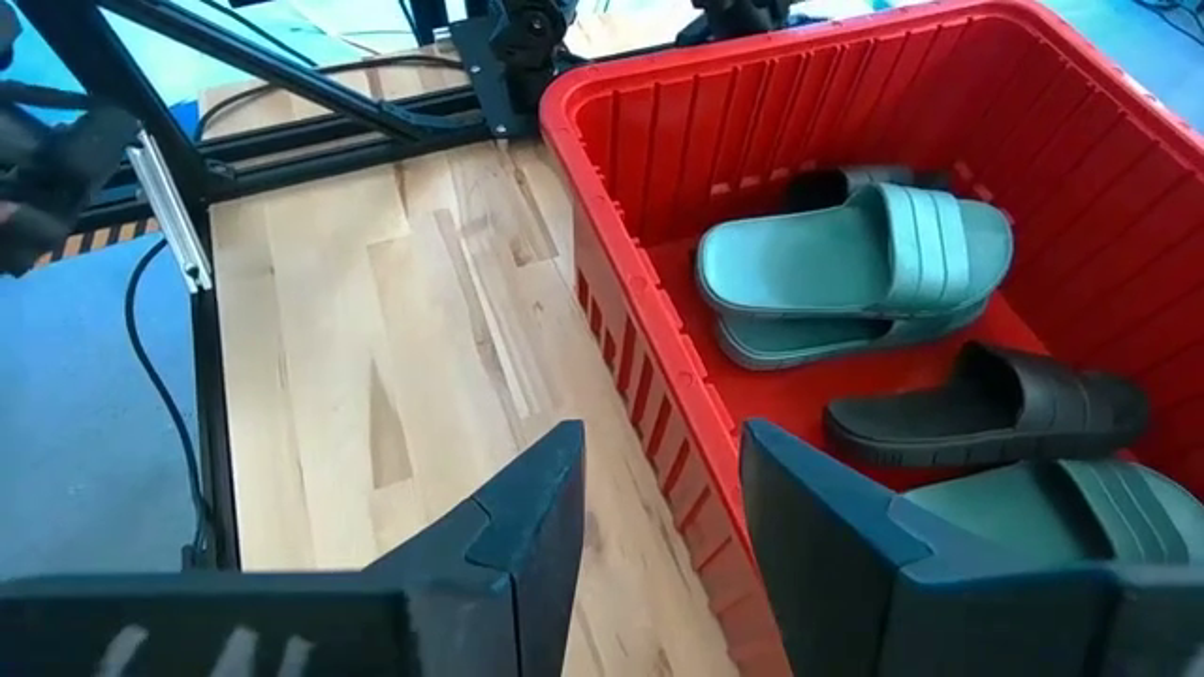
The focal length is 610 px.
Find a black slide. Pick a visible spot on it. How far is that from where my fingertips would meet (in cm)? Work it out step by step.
Where the fingertips would meet: pixel (670, 445), depth ≈ 10.9 cm
Black slide: pixel (1018, 407), depth ≈ 44.4 cm
Ahead = object depth − fingertip depth = 44.4 − 10.9 = 33.5 cm
Right of the fingertips ≈ 28.7 cm
Down from the fingertips ≈ 3.0 cm
Distance = √(ahead² + right² + down²) = √(33.5² + 28.7² + 3.0²) = 44.2 cm
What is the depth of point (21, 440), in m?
0.53
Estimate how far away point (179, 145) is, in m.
0.59
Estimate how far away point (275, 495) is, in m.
0.49
